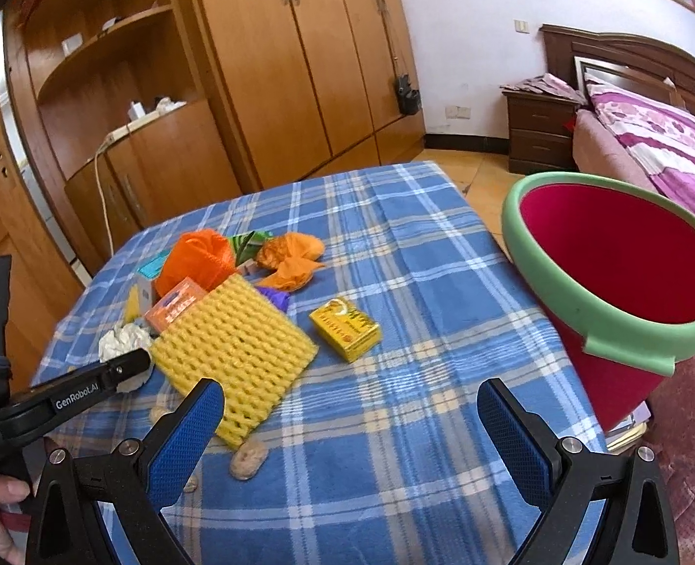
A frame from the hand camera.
The bench at <410, 272> — depth?
9.2 in

How far is the spot at pixel <232, 168> to the bench at <410, 272>?
33.9 in

Between the spot at pixel <526, 221> and the spot at pixel <482, 121>, what's closest to the camera?
The spot at pixel <526, 221>

am i right that the spot at pixel <280, 153> is further from camera than the spot at pixel <510, 482>
Write 1 for yes and 0 for no.
1

Along the viewing direction, how far away is the spot at pixel <232, 168>?
35.1 in

Checking: how far is the spot at pixel <194, 105> from my camera right now?
27.8 in

The spot at pixel <516, 502> is how far from the camera?
3.8 in

Estimate, in the real 3D scene, the distance from the spot at pixel <516, 502> to the spot at pixel <280, 153>.
41.8 in

